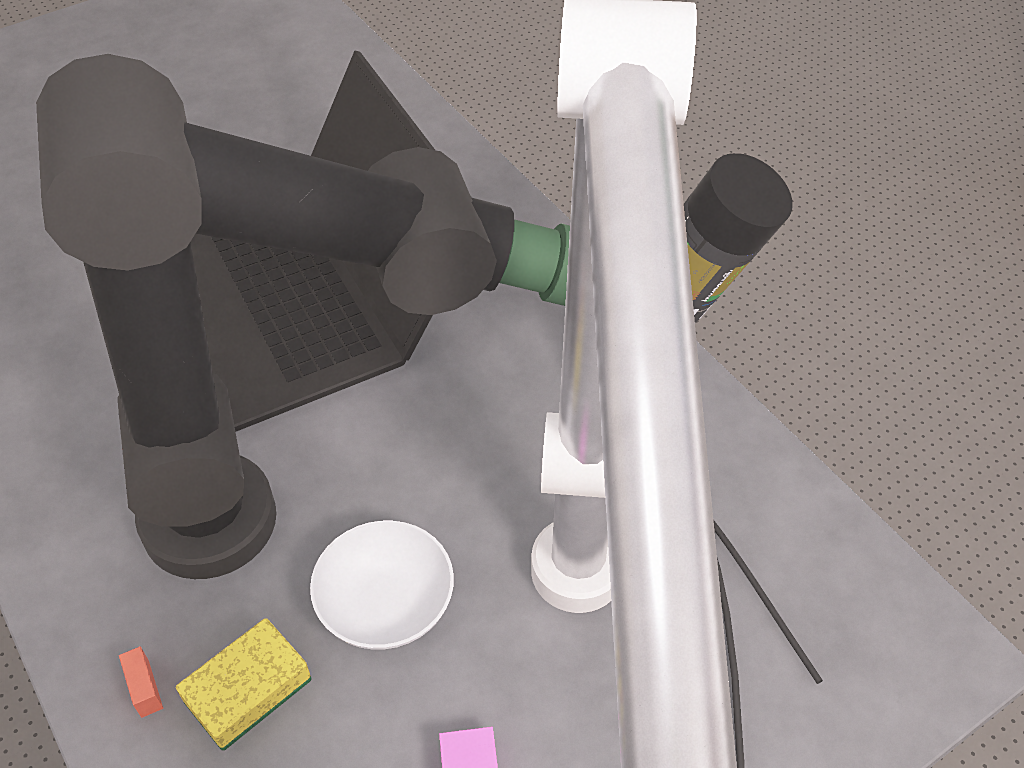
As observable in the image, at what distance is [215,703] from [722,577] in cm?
47.4

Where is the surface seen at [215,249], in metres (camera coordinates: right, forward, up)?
(-0.355, 1.313, 0.161)

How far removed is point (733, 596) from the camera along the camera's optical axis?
1.036m

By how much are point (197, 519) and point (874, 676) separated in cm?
62.4

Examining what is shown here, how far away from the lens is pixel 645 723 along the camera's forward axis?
0.476 meters

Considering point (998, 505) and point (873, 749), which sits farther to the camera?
point (998, 505)

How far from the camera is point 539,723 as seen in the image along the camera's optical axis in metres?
0.957

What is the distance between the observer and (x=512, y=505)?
1.099m

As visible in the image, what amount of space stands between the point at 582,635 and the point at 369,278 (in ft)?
1.596

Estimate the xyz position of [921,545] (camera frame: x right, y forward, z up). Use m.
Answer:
(0.668, 1.788, -0.263)

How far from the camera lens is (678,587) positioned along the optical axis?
49.2cm

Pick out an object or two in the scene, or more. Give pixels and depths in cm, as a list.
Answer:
- bowl (382, 584): 103.8 cm

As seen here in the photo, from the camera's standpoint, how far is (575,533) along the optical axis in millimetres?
949

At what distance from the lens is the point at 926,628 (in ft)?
3.330

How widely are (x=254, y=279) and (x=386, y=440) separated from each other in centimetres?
28.0

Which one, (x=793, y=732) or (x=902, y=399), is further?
(x=902, y=399)

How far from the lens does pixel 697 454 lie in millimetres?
522

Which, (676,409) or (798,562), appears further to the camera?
(798,562)
